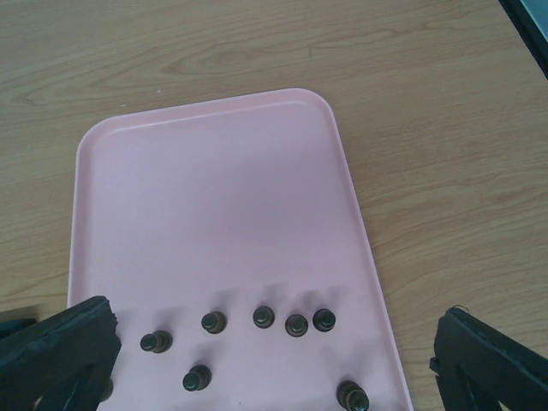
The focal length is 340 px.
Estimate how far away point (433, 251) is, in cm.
25.5
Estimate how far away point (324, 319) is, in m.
0.227
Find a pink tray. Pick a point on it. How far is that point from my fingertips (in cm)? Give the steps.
Where the fingertips would meet: pixel (278, 323), depth ≈ 9.5 cm
Pink tray: pixel (214, 205), depth ≈ 27.3 cm
Ahead = object depth - fingertip depth = 27.3 - 9.5 = 17.8 cm
Right of the fingertips ≈ -5.0 cm
Down from the fingertips ≈ -3.4 cm
Straight-line distance = √(ahead² + right² + down²) = √(17.8² + (-5.0)² + (-3.4)²) = 18.8 cm
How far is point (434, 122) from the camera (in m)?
0.298
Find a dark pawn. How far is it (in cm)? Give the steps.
Pixel: (197, 378)
Opposite edges: (189, 371), (205, 387)
Span in the image = √((205 - 189)² + (387 - 371)²) = 23 px
Real span ≈ 1.5 cm
Distance = focal length × real span / span in the image = 340 × 1.5 / 23 = 22.2 cm
